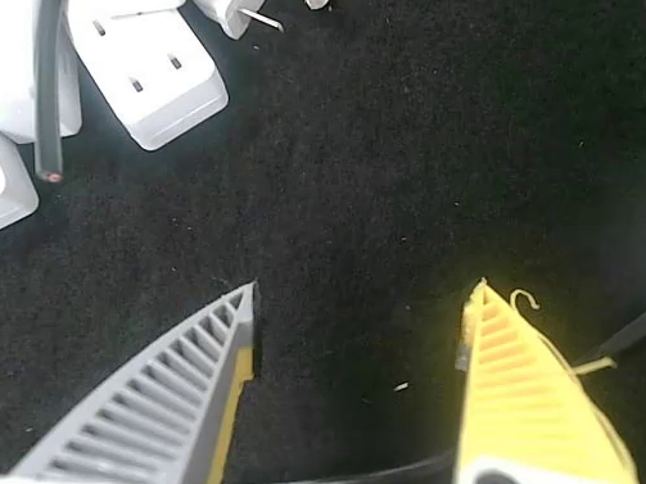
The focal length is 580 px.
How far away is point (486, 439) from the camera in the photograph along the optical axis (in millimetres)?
91

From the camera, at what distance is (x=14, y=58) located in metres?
0.15

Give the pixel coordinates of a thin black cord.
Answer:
(344, 480)

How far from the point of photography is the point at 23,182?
0.16 meters

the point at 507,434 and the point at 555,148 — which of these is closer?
the point at 507,434

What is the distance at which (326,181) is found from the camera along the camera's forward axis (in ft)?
0.56

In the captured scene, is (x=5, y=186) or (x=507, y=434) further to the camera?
(x=5, y=186)

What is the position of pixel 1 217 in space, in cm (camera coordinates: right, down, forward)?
(-8.9, -0.7, 16.1)

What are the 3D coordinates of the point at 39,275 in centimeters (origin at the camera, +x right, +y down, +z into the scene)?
(-8.1, 0.9, 16.6)

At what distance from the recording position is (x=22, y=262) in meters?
0.17

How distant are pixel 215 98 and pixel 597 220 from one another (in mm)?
115

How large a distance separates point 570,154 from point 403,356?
77mm

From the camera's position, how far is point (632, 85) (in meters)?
0.17

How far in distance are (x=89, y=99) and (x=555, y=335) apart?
0.15 meters

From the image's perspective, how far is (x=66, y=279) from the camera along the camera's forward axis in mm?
166

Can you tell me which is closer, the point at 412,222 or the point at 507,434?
the point at 507,434

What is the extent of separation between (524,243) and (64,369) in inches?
5.20

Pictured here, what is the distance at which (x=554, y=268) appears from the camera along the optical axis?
0.17 metres
